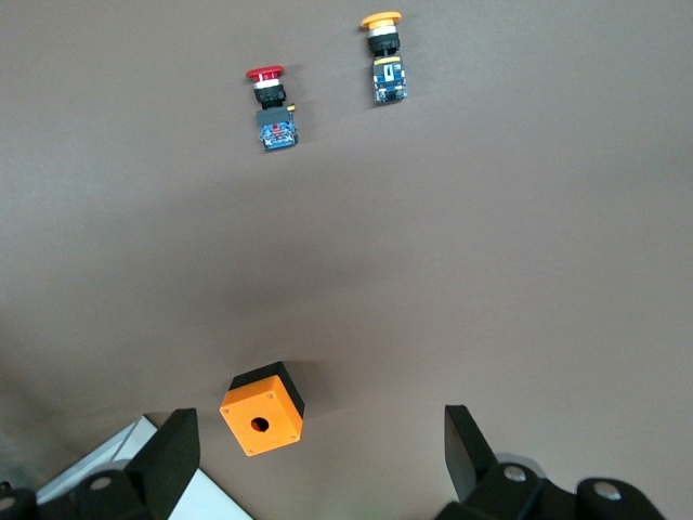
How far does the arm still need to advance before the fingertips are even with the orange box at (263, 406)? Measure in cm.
~30.9 centimeters.
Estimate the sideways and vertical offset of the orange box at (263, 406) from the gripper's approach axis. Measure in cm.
Left by 8.6 centimeters, down by 14.6 centimeters.
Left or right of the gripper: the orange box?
Left.
